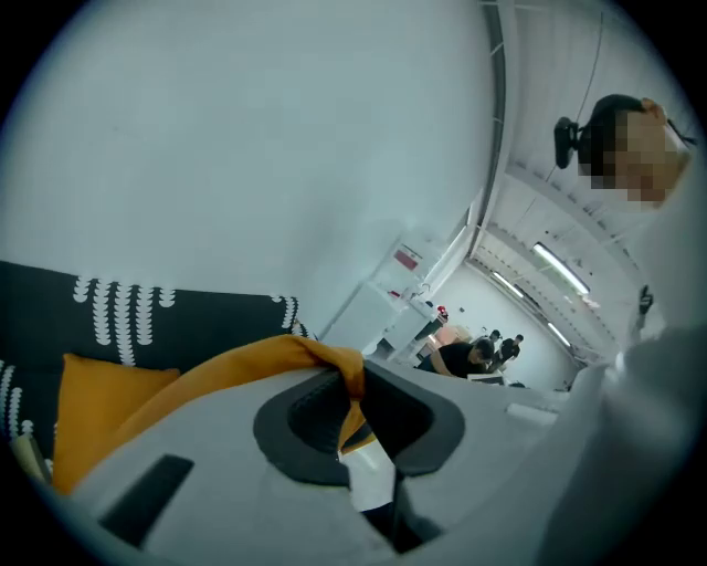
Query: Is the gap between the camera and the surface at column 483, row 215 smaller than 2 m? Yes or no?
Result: no
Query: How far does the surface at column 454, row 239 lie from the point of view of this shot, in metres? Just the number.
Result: 3.402
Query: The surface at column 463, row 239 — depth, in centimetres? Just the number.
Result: 347.8
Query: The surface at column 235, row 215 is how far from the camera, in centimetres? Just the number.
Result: 39.2
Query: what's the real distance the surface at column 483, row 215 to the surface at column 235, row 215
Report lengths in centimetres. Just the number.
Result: 397.0
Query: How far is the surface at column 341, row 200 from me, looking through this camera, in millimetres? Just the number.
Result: 611
